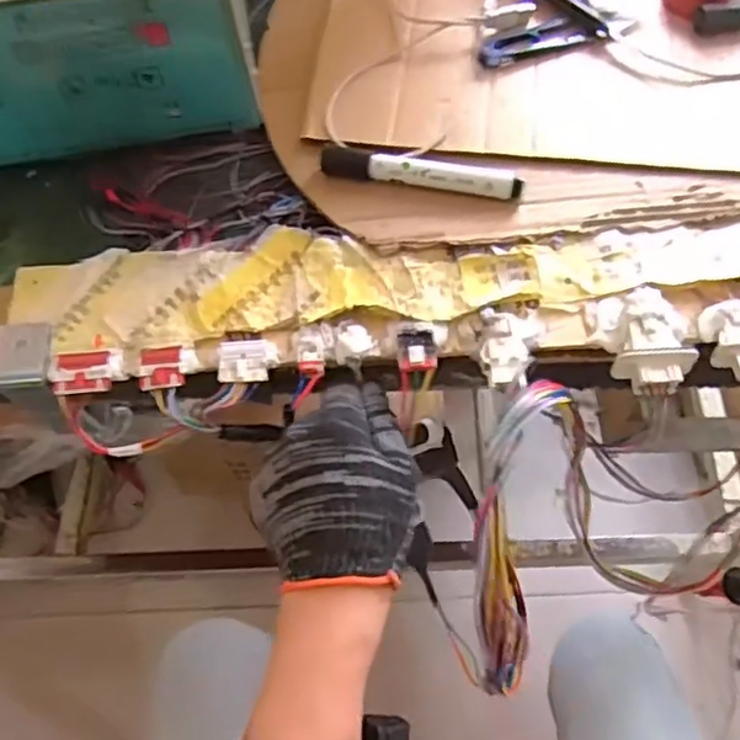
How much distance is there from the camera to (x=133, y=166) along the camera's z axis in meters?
0.54

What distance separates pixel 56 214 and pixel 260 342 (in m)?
0.19

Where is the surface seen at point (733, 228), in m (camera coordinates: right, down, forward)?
(0.226, -0.088, 0.454)

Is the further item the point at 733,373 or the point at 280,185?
the point at 280,185

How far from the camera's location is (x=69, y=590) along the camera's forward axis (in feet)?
3.60

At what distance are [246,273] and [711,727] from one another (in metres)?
0.97

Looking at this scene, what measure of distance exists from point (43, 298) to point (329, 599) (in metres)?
0.26

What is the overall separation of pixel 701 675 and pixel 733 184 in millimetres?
837

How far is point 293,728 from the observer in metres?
0.35

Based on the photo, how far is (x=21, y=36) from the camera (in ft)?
1.48

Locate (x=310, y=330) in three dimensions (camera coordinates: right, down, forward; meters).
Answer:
(-0.035, -0.023, 0.445)

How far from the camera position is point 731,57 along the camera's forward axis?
529 millimetres

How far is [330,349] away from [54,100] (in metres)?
0.25

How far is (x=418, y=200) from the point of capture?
0.48m

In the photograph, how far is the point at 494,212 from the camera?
0.47 metres

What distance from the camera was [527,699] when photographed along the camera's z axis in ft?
3.42

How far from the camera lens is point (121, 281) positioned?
46.7 centimetres

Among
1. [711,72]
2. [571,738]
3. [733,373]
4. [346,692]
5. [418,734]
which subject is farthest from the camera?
[418,734]

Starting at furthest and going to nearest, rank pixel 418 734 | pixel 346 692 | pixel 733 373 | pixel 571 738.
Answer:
pixel 418 734 → pixel 571 738 → pixel 733 373 → pixel 346 692

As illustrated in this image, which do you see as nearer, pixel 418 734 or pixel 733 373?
pixel 733 373

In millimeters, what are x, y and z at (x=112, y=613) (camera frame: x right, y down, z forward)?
(-382, 363, 1110)

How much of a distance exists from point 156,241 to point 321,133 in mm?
133

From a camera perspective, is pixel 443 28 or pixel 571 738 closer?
pixel 443 28
